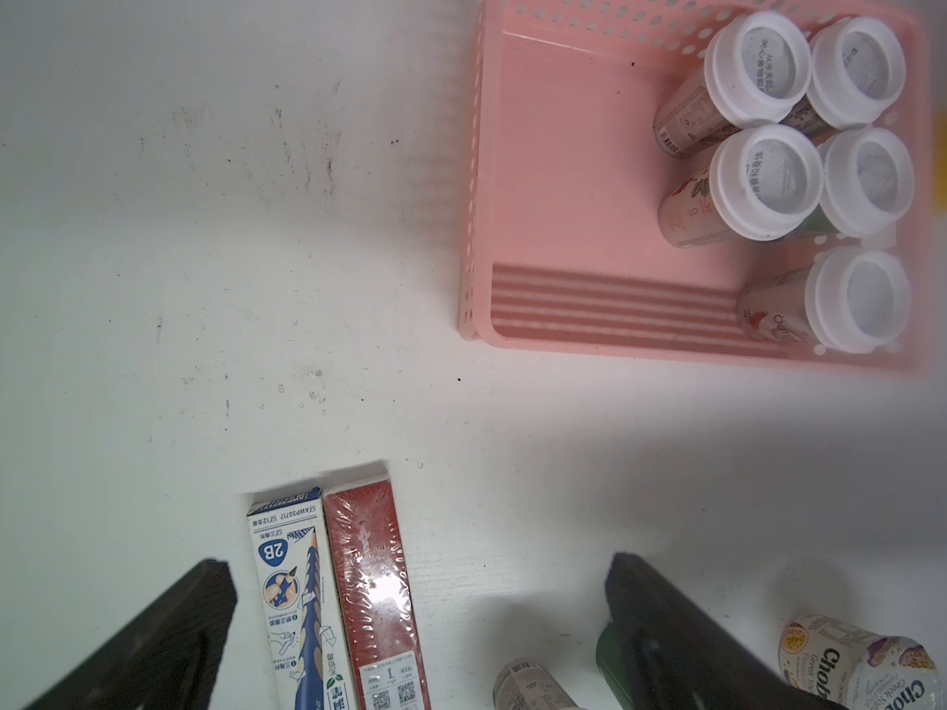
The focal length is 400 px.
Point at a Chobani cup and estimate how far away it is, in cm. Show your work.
Position in the image: (747, 87)
Edge pixels: (703, 64), (770, 122)
Size in pixels = √((770 − 703)² + (122 − 64)²) = 89 px
Physical size ≈ 5.9 cm
Depth = focal length × physical size ÷ size in pixels = 400 × 5.9 ÷ 89 = 26.5 cm
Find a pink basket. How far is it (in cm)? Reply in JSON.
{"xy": [577, 279], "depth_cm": 32.3}
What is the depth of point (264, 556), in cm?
25.9
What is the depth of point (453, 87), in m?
0.312
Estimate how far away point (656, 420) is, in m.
0.332
